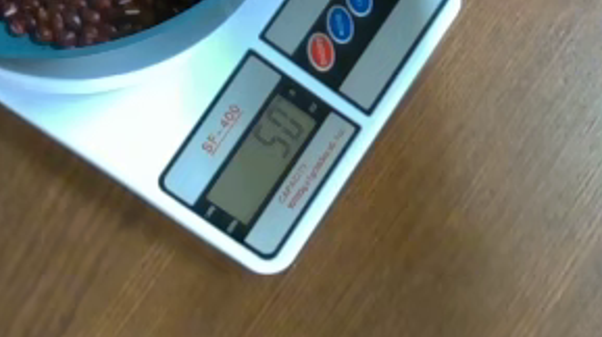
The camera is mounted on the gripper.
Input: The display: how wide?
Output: 2.0 centimetres
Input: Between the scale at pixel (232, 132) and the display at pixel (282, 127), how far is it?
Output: 2.0 centimetres
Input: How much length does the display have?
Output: 5.1 centimetres
